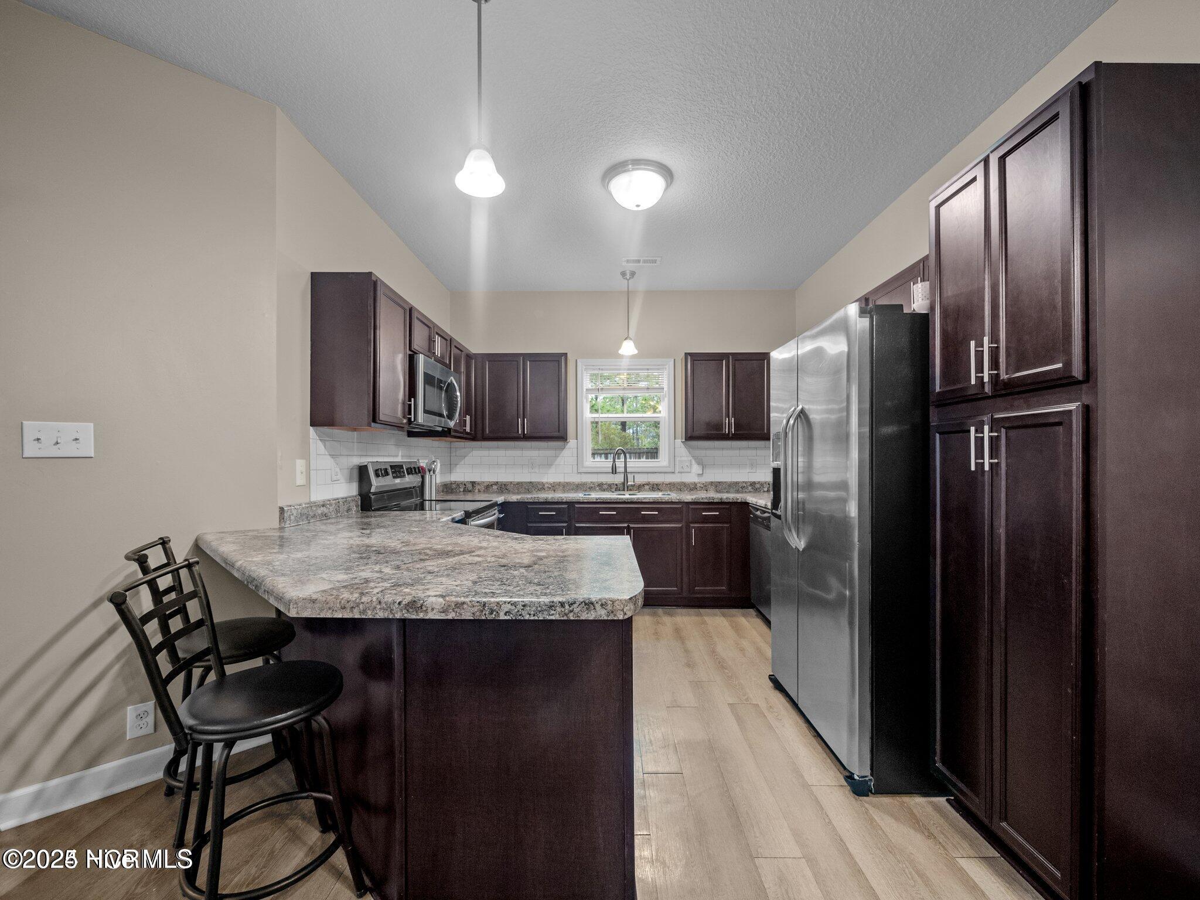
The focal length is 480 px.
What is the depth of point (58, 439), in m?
1.667
